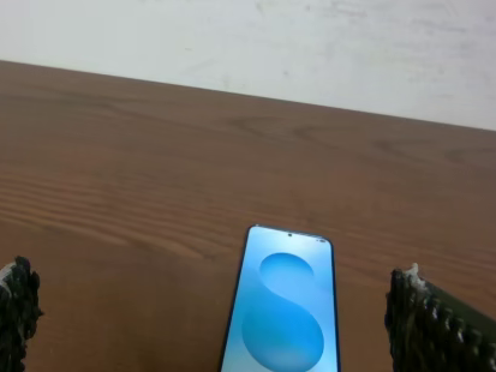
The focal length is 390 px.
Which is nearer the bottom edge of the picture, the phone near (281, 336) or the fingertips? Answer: The phone near (281, 336).
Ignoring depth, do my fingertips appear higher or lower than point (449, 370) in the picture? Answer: Higher.
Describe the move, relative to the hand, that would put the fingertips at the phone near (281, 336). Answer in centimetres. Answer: 4.4 cm to the right; 15.2 cm down; 11.1 cm forward.
